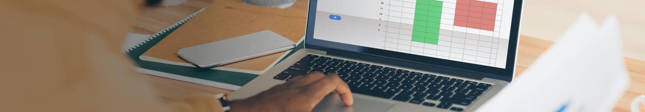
Between the keyboard key at (374, 92) and the notebook spiral binding at (164, 31), how far is it? Answer in cm. Just the number. Answer: 39.8
How far does the camera sit from the green notebook cover at (186, 69)? Answer in cm. Just the number. Answer: 109.0
What's the 3D distance pixel (461, 52) to the green notebook cover at (186, 69)? Answer in cm. Just the number. Answer: 36.6
If I'm looking through this camera, how far away is the keyboard key at (374, 92)? Answer in cm. Just the number. Answer: 99.3
which one is more distant pixel (438, 28) or the notebook spiral binding at (164, 31) Answer: notebook spiral binding at (164, 31)
